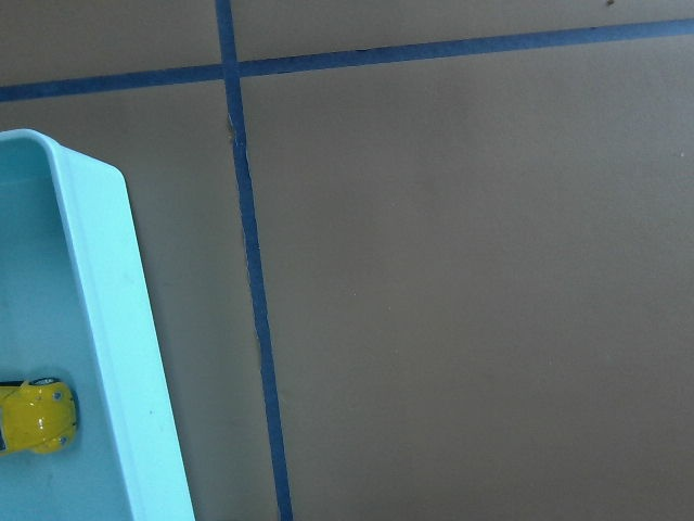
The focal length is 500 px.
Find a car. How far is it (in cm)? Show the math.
Location: (37, 407)
Edge pixels: (38, 379), (38, 453)
Size in the image = 453 - 379 = 74 px
True size: about 4.9 cm
Distance from the camera = focal length * true size / size in the image = 500 * 4.9 / 74 = 33.1 cm
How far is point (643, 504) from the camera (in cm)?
38.0
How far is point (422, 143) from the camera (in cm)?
34.8
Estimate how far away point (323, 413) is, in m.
0.37
